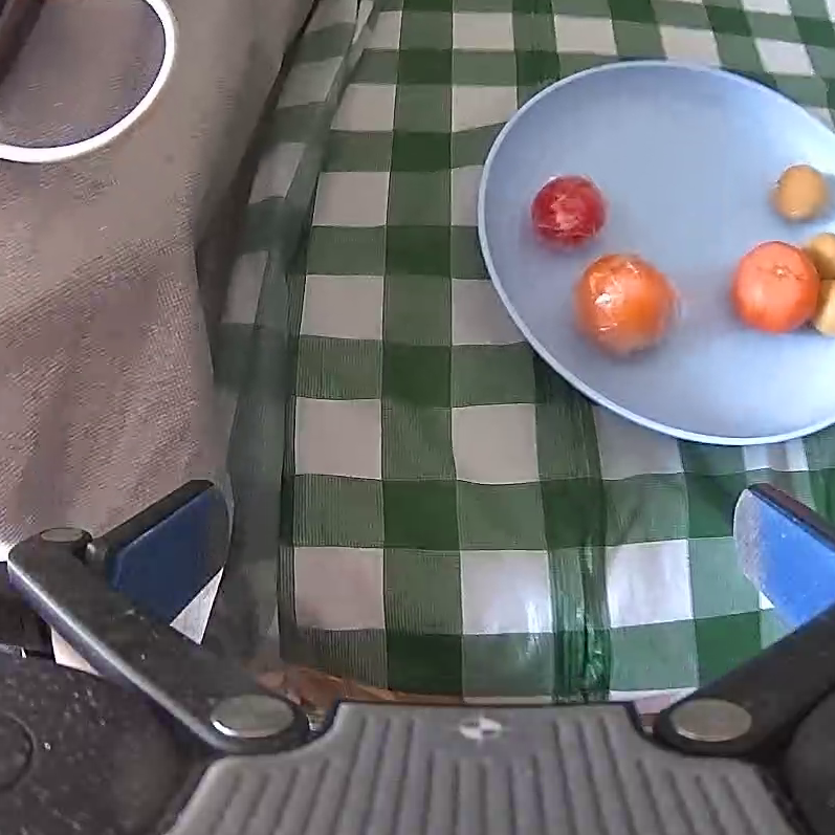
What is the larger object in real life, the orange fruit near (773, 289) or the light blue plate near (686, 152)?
the light blue plate
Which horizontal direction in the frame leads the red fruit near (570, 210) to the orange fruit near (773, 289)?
right
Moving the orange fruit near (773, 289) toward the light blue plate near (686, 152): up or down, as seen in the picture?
up
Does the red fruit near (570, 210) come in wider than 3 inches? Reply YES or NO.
NO
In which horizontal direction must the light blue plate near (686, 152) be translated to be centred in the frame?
left
